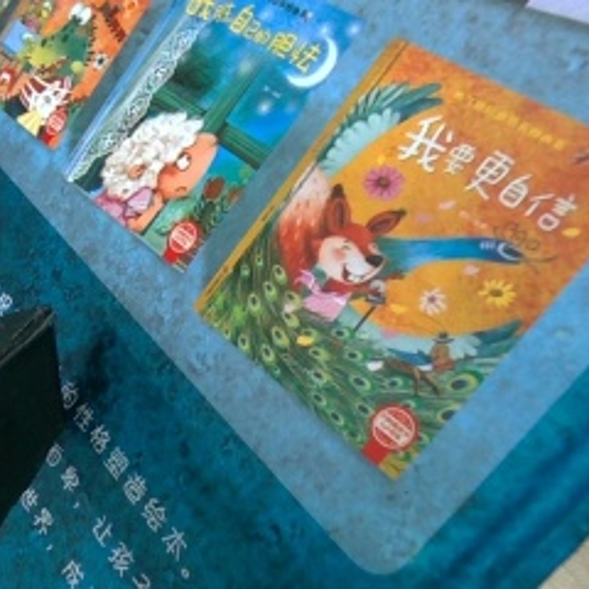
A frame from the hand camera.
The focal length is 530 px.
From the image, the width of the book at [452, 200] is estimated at six centimetres.
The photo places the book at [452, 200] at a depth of eight centimetres.
